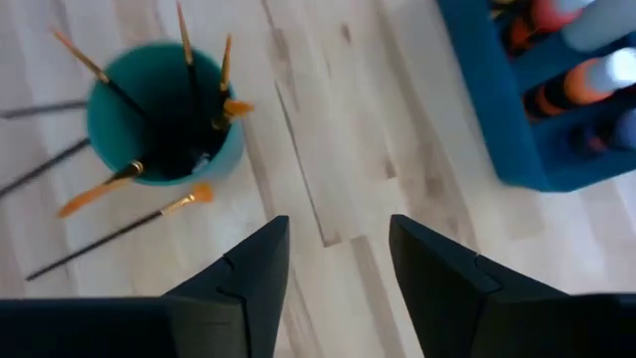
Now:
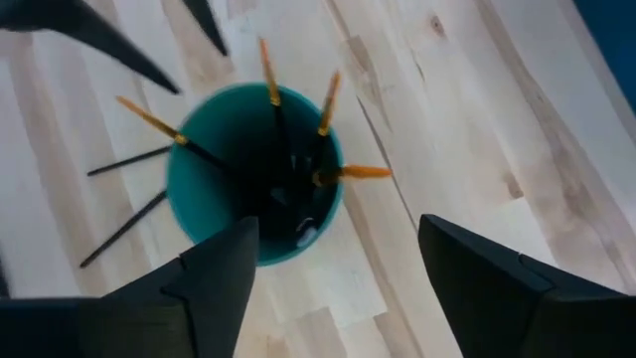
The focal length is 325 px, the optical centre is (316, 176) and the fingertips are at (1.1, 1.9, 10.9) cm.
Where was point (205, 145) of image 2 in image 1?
[125, 89]
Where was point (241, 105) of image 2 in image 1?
[163, 63]
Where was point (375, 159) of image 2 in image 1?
[284, 136]
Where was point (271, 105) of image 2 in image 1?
[187, 65]
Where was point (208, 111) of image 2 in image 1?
[131, 62]
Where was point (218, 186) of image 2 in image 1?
[134, 130]
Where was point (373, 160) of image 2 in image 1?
[282, 137]
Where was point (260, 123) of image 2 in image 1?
[179, 83]
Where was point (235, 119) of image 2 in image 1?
[155, 74]
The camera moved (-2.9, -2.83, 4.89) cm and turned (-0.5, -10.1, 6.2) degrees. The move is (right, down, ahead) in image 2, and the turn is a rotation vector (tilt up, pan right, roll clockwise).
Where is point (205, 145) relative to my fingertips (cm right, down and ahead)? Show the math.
Match in image 1: (125, 89)
Lens distortion: small
Corrected for the turn = (125, 89) rotated by (0.5, 10.1, -6.2) degrees = (188, 110)
Disparity in y = 110 - 145 = -35 px
Pixels from centre = 110 - 176 = -66 px
Depth = (focal length · move down - pixels from centre · move ahead) / disparity = (325 · (-2.83) - (-66) · 4.89) / (-35) = (-919.75 - (-322.74)) / (-35) = -597.01 / (-35) = 17.1 cm
Right of the camera = (x - centre x) · depth / focal length = (205 - 316) · 17.1 / 325 = -5.8 cm
Down from the camera = (y - centre y) · depth / focal length = (145 - 176) · 17.1 / 325 = -1.6 cm
Offset = (right, down, depth) - fingertips = (-5.8, -1.6, 17.1) - (1.1, 1.9, 10.9) = (-6.9, -3.5, 6.2) cm
Is that point where the fingertips would close? no
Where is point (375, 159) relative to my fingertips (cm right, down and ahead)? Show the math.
Match in image 1: (284, 136)
Lens distortion: small
Corrected for the turn = (284, 136) rotated by (0.5, 10.1, -6.2) degrees = (337, 134)
Disparity in x = 337 - 375 = -38 px
Pixels from centre = 337 - 316 = 21 px
Depth = (focal length · move right - pixels from centre · move ahead) / disparity = (325 · (-2.9) - 21 · 4.89) / (-38) = (-942.5 - 102.69) / (-38) = -1045.19 / (-38) = 27.5 cm
Right of the camera = (x - centre x) · depth / focal length = (375 - 316) · 27.5 / 325 = 5.0 cm
Down from the camera = (y - centre y) · depth / focal length = (159 - 176) · 27.5 / 325 = -1.4 cm
Offset = (right, down, depth) - fingertips = (5.0, -1.4, 27.5) - (1.1, 1.9, 10.9) = (3.9, -3.3, 16.6) cm
Is that point where the fingertips would close? no
